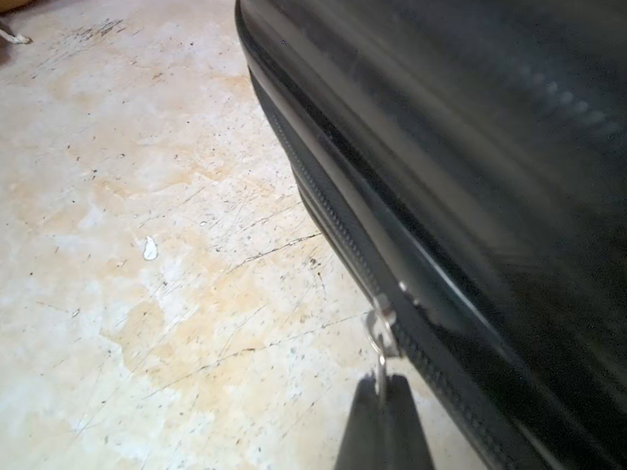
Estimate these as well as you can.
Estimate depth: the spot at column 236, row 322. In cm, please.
~22.2 cm.
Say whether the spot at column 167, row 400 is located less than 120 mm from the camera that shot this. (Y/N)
N.
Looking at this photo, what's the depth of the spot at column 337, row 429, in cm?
~18.8 cm.
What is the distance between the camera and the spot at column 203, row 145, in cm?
~29.5 cm.
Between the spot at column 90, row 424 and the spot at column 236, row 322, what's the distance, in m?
~0.078 m.
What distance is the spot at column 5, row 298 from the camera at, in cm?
~25.0 cm.
